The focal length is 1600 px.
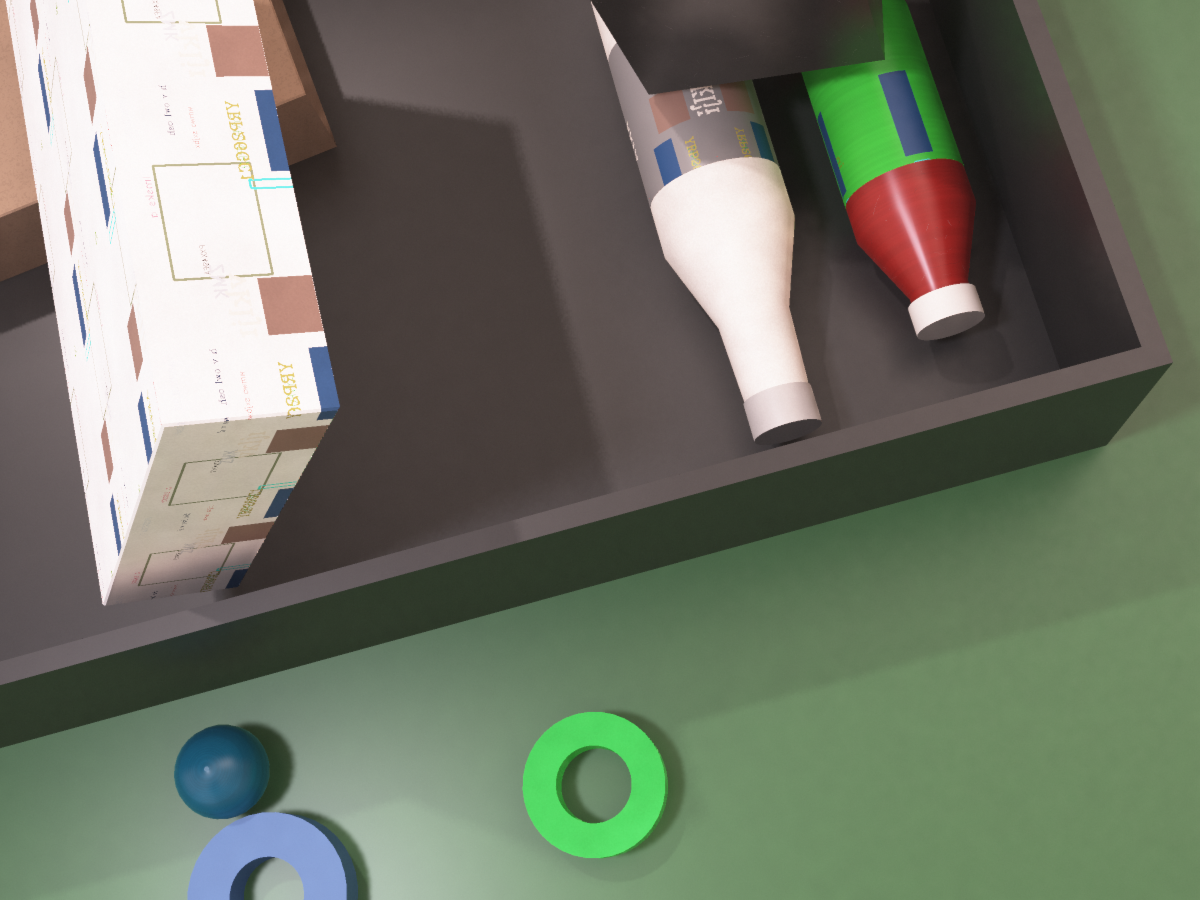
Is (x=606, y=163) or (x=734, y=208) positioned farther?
(x=606, y=163)

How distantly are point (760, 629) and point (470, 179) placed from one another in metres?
0.253

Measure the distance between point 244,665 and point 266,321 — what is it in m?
0.232

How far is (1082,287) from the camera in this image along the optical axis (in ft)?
2.111

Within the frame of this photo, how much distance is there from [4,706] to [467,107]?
0.345 meters

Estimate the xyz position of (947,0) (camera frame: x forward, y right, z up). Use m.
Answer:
(0.729, 0.158, 0.204)

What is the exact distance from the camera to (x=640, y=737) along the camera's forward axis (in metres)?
0.673

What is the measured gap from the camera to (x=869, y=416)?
28.11 inches

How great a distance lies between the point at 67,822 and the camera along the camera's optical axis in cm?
70.8

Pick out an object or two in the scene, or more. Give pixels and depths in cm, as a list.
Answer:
- bottle (902, 175): 68.4 cm
- ball (221, 771): 66.7 cm

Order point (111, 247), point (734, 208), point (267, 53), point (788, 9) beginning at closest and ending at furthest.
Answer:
point (111, 247) < point (788, 9) < point (734, 208) < point (267, 53)

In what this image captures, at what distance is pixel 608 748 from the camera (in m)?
0.674

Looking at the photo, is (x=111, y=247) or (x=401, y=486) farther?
(x=401, y=486)

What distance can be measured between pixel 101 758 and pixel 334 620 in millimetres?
152

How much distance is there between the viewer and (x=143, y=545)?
0.575m

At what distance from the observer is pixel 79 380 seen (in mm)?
629

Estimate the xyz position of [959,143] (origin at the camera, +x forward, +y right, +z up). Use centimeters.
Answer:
(74.2, 16.6, 14.2)

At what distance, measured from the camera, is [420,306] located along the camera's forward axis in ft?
2.457
